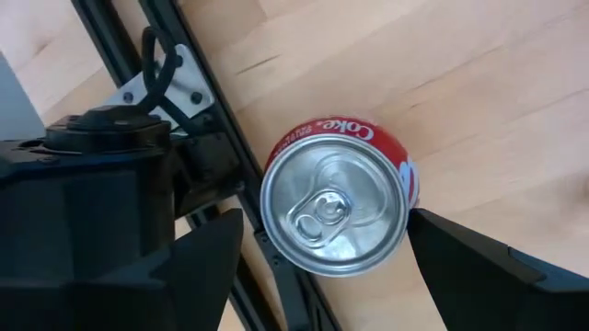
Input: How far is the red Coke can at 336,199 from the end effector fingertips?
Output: roughly 0.4 inches
